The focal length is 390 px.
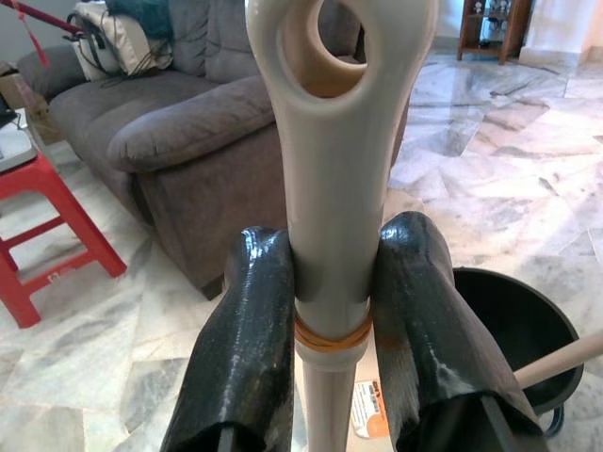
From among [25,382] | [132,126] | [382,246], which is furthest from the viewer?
[25,382]

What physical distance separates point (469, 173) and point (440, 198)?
0.20m

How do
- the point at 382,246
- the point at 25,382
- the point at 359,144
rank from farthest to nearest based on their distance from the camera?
the point at 25,382
the point at 382,246
the point at 359,144

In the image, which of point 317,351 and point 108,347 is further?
point 108,347

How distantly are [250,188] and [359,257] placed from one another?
889 mm

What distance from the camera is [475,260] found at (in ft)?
3.61

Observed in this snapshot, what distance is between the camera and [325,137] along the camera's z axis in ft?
0.21

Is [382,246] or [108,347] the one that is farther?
[108,347]

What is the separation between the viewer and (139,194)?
0.97m

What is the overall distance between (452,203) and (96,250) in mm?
1167

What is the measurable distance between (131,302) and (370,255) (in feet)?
4.00

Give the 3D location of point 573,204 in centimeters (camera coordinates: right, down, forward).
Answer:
(87.7, -5.4, 124.0)

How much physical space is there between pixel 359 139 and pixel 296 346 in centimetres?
6.6

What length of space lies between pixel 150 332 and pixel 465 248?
0.94 metres

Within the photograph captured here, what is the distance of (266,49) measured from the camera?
6.0 cm

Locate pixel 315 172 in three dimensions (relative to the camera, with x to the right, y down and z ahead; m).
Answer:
(0.002, -0.009, 0.070)

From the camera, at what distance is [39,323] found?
114.4 cm

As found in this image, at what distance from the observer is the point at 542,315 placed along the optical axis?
0.65m

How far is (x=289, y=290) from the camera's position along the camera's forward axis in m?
0.07

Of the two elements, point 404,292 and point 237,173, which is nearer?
point 404,292

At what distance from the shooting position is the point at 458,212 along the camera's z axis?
1283mm

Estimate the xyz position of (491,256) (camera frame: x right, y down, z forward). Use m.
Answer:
(0.544, 0.100, 1.106)

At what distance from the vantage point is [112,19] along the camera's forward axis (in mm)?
1476
